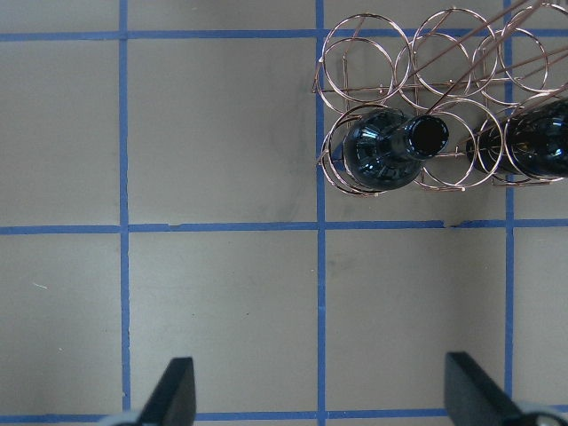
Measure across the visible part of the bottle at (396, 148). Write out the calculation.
Physical size ≈ 6.8 cm
Opposite edges: (363, 115), (420, 171)
Size in the image = √((420 − 363)² + (171 − 115)²) = 80 px
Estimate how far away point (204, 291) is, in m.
0.51
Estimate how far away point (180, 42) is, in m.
0.51
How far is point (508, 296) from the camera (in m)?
0.52
